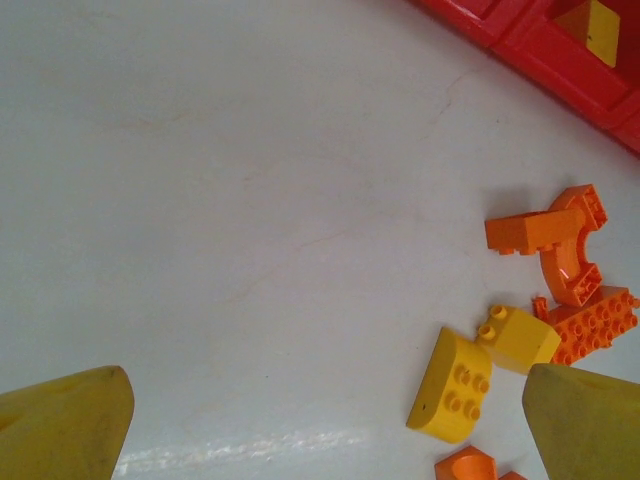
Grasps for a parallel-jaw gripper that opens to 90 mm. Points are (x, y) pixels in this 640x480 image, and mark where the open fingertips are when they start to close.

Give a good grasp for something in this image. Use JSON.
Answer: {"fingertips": [[517, 198], [525, 265]]}

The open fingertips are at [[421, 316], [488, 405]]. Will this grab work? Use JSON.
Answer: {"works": true}

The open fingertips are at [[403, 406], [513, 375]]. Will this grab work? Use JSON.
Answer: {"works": true}

